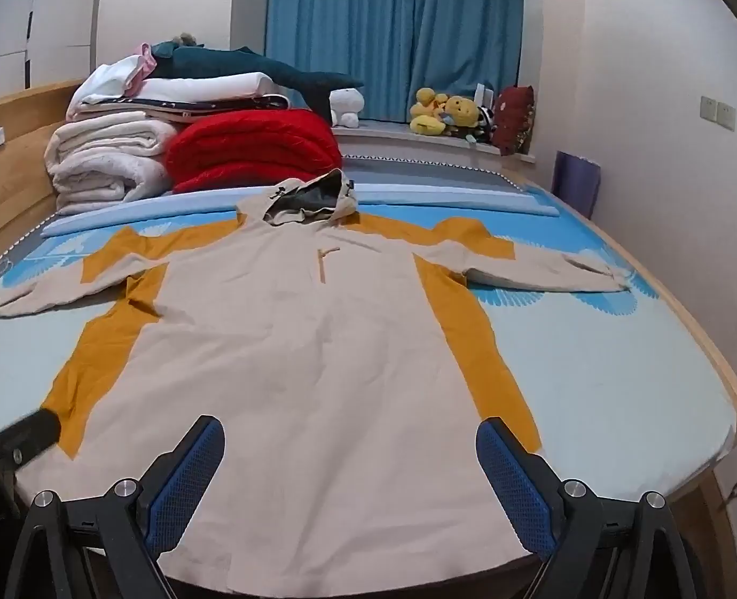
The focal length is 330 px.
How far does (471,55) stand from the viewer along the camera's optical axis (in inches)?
58.21

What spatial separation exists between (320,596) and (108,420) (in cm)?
29.3

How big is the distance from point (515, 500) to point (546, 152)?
1652 millimetres

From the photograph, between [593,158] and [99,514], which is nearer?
[99,514]

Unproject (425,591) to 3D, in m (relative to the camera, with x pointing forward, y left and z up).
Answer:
(0.179, -0.050, -0.225)

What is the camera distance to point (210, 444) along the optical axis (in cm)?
8.9

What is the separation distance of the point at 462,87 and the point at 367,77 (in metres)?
0.555

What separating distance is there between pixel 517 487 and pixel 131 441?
13.95 inches

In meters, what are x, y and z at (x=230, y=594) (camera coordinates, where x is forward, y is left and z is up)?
(0.158, 0.102, -0.225)

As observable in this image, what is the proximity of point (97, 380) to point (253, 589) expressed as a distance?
330 mm

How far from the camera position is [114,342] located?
0.369 meters

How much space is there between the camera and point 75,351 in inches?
12.92

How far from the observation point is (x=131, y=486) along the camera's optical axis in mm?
57

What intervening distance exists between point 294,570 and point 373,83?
2.059 m

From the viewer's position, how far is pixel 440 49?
58.68 inches

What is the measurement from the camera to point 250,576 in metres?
0.175

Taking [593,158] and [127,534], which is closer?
[127,534]

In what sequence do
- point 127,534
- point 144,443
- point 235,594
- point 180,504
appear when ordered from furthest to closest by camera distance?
point 144,443
point 235,594
point 180,504
point 127,534

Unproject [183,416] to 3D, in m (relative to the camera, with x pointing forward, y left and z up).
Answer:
(0.294, 0.196, -0.122)

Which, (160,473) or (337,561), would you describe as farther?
(337,561)

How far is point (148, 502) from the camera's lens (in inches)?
2.12

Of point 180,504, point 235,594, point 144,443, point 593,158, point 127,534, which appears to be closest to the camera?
point 127,534

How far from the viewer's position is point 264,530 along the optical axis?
8.45 inches
